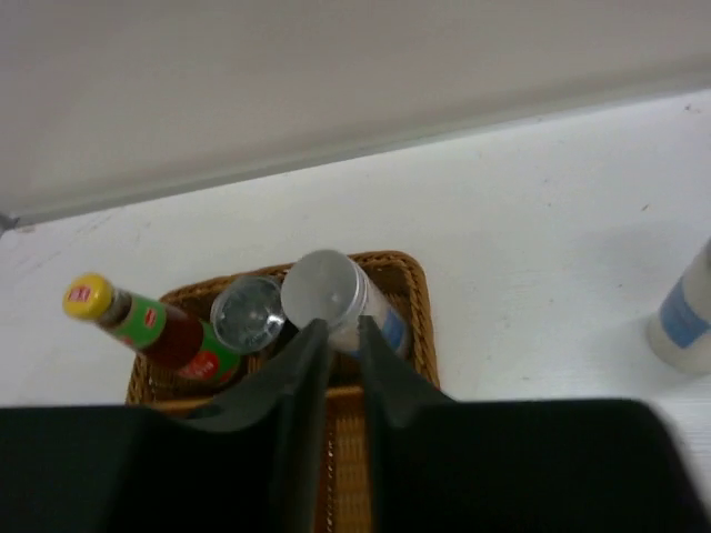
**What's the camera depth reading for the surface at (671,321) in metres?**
Roughly 0.317 metres.

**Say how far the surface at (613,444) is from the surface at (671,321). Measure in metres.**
Roughly 0.356 metres.

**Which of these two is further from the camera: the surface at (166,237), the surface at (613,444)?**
The surface at (166,237).

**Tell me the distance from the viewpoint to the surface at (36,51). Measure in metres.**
Roughly 0.477 metres.

